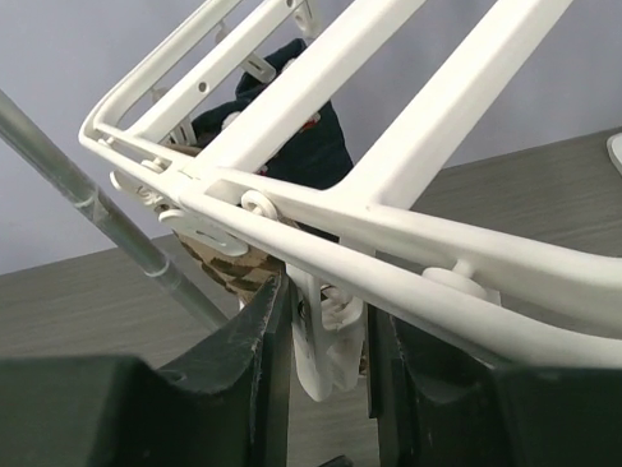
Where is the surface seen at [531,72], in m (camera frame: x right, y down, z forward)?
(0.262, -0.192, 0.574)

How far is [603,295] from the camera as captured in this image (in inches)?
3.05

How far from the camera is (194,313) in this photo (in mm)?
506

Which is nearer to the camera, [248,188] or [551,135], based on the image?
[248,188]

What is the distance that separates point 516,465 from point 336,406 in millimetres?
580

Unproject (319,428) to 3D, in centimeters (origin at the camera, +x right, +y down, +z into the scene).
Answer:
(1.1, 22.4, 57.6)

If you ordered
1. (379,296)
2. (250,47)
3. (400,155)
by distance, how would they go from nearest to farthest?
(379,296) < (400,155) < (250,47)

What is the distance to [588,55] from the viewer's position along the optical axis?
0.55 m

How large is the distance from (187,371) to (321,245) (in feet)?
0.15

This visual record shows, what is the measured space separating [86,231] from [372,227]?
2.637ft

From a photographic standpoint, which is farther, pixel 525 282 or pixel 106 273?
pixel 106 273

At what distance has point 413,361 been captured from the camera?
0.09 m

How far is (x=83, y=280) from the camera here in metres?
0.84

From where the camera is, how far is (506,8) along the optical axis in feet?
0.51

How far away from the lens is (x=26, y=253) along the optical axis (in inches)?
34.41

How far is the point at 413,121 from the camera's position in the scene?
140 millimetres

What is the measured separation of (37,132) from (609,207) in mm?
605

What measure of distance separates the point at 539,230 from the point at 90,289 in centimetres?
68.4

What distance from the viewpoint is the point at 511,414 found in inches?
1.39

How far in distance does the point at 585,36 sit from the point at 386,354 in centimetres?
57.5

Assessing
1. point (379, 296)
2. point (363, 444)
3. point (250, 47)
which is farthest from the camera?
point (363, 444)

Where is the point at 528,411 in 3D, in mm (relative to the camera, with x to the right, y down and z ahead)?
(15, 12, 33)

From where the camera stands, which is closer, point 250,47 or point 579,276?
point 579,276
